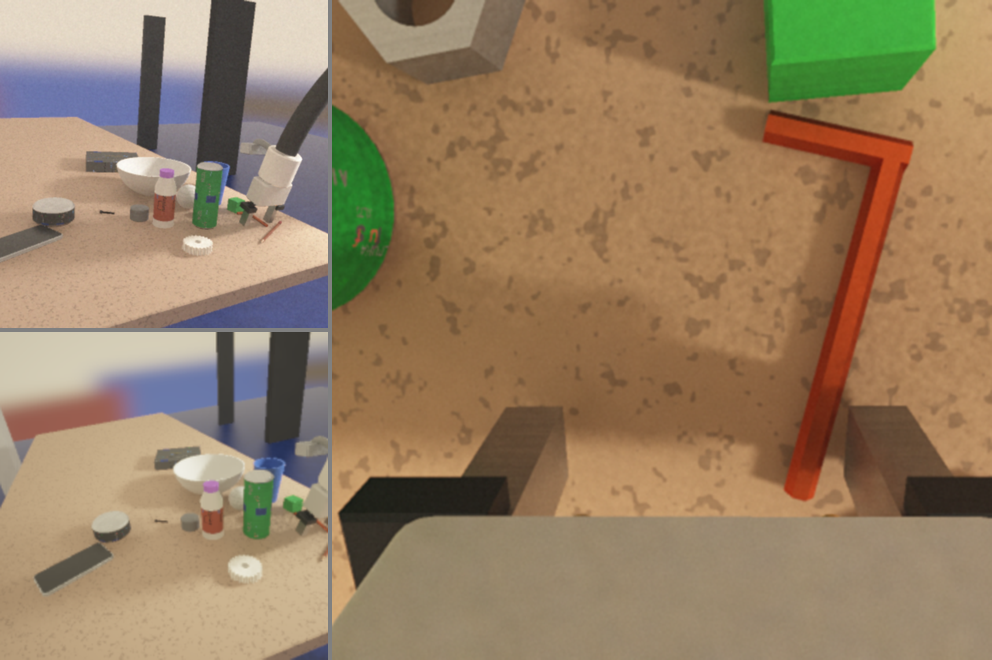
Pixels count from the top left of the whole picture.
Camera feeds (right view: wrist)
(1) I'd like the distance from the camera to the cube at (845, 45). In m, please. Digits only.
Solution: 0.112
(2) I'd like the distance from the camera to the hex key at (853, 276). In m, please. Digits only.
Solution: 0.137
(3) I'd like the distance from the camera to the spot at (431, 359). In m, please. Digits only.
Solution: 0.161
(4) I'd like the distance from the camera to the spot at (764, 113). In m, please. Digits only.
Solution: 0.143
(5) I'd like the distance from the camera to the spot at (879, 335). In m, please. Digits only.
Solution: 0.144
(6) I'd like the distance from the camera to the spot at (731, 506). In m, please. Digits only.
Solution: 0.153
